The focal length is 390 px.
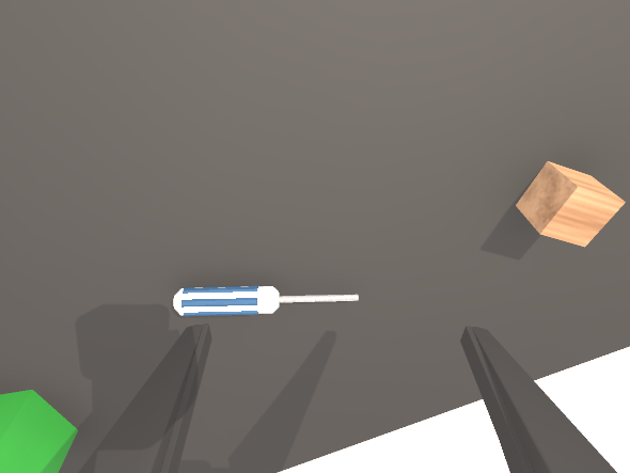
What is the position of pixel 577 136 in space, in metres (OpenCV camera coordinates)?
(0.106, -0.040, 0.157)

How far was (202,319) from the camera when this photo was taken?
21.3cm

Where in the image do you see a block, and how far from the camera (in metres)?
(18, 446), 0.230 metres

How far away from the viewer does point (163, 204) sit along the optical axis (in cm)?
17.1

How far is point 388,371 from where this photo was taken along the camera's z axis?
24.5 centimetres

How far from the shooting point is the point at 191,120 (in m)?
0.150

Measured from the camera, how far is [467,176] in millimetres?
167

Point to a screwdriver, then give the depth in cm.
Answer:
(240, 300), 18.8 cm

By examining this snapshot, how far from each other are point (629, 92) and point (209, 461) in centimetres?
34.9

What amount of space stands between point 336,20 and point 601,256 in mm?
171

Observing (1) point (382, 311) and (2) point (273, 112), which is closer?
(2) point (273, 112)

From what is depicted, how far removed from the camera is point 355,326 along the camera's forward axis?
22.0cm

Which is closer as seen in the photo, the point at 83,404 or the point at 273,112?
the point at 273,112

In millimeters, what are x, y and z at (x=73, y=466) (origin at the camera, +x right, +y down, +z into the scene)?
(-192, 182, 306)

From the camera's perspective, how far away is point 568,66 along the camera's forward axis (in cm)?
14.2

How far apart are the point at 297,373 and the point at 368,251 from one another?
10.3 centimetres

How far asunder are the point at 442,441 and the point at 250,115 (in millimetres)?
617

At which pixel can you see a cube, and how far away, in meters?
(568,204), 0.149 meters

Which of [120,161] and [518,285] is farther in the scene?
[518,285]

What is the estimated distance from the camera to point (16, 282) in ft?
0.639
